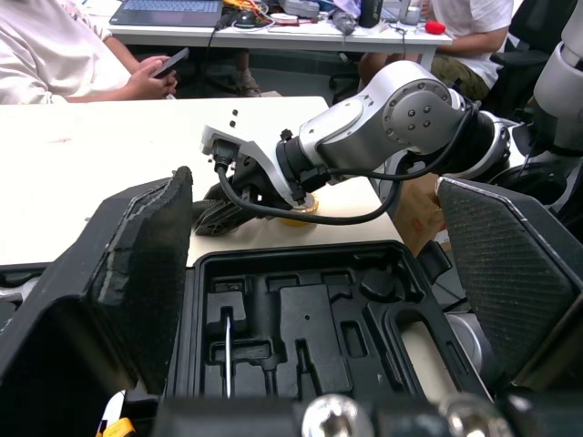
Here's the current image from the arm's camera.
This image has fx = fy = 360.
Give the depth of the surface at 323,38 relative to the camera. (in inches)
40.2 inches.
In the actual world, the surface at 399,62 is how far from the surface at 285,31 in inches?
33.7 inches.
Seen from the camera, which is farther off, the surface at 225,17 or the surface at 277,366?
The surface at 225,17.
